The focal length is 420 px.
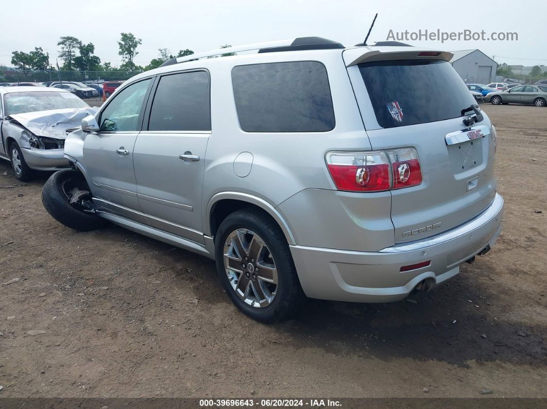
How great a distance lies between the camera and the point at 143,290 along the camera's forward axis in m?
3.77

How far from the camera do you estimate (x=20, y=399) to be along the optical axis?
2500 mm

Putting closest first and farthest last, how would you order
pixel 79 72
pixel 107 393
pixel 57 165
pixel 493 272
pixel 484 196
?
pixel 107 393 < pixel 484 196 < pixel 493 272 < pixel 57 165 < pixel 79 72

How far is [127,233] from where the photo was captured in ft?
17.0

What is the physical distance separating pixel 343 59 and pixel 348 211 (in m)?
0.96

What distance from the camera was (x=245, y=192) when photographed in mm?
2930

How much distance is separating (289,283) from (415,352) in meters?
0.96

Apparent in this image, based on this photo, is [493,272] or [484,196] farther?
[493,272]

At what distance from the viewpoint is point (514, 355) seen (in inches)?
109

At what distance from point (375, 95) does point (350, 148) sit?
40 cm

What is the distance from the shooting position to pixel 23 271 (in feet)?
13.6

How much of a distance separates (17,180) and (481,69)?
73.5 m

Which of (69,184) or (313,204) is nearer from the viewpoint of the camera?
(313,204)

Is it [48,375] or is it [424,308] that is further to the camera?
[424,308]

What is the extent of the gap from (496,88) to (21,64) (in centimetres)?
5861

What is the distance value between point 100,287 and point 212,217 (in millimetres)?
1335

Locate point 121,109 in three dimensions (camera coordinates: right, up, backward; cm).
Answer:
(-157, 98, -439)

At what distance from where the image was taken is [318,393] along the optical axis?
249cm

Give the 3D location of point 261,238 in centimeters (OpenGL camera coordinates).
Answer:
(-8, -24, -295)

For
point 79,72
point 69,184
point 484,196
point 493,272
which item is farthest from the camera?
point 79,72

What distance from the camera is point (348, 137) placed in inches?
97.7

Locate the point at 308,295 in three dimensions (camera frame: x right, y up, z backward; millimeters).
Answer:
(236, -610, -2842)

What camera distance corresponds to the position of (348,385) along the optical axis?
2547mm
